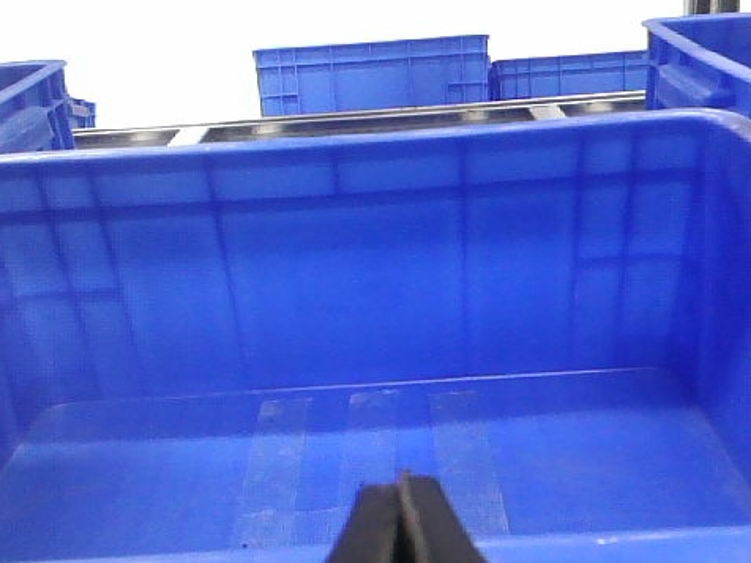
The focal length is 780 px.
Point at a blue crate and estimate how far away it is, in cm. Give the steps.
Location: (429, 70)
Edges: (259, 83), (487, 67)
Span in pixels = √((487 − 259)² + (83 − 67)²) = 229 px
Real span ≈ 42.8 cm
Depth = focal length × real span / span in pixels = 780 × 42.8 / 229 = 145.8 cm
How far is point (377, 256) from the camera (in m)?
0.449
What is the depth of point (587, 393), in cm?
47.2
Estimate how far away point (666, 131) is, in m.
0.421
